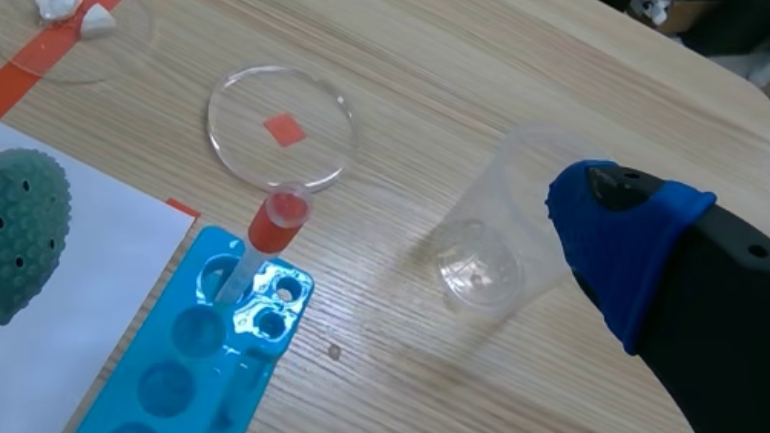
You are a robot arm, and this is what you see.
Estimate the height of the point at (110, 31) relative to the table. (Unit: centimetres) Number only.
0.0
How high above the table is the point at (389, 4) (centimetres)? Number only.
0.0
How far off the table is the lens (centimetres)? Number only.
28.3
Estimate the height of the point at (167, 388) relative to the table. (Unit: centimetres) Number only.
6.7
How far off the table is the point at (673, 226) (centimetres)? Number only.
22.6
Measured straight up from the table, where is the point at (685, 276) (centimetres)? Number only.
22.2
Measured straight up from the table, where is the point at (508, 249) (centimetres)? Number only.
6.3
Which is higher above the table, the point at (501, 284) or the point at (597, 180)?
point at (597, 180)
